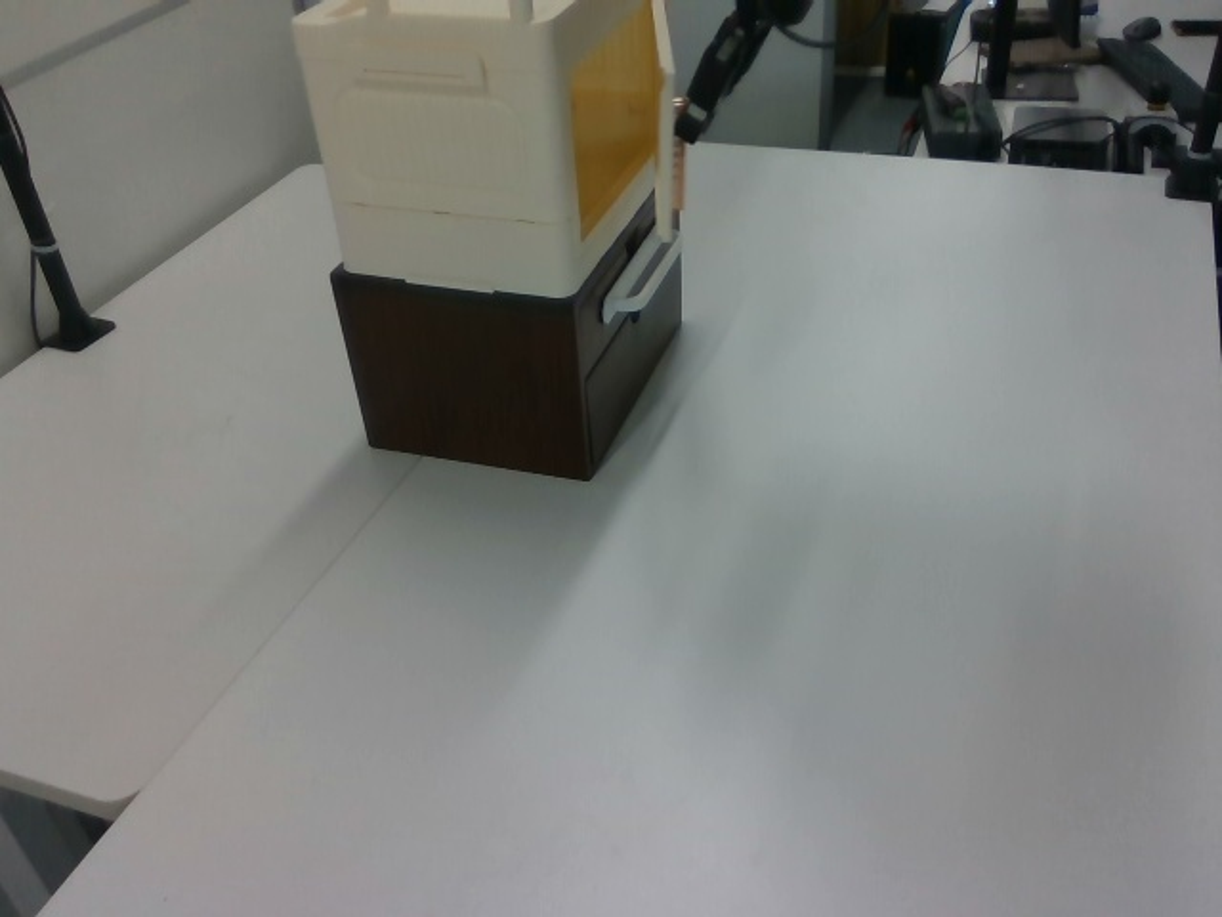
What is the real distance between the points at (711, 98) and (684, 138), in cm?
6.4
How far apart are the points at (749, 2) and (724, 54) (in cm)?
4.3
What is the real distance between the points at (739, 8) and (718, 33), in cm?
3.6
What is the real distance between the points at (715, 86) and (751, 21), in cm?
5.6
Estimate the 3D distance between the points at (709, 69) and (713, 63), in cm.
0.7
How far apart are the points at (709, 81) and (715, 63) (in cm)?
1.9
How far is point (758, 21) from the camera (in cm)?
92.0
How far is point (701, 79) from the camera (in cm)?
94.3
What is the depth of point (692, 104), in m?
0.99
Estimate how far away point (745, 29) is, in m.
0.93
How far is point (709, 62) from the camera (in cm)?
92.3
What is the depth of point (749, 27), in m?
0.92
